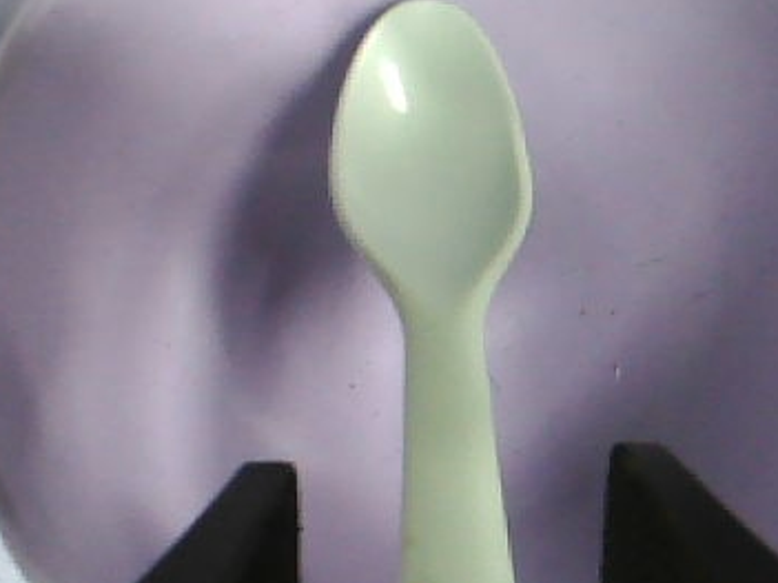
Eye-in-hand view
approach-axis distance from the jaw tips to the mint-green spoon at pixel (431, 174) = 7.0 centimeters
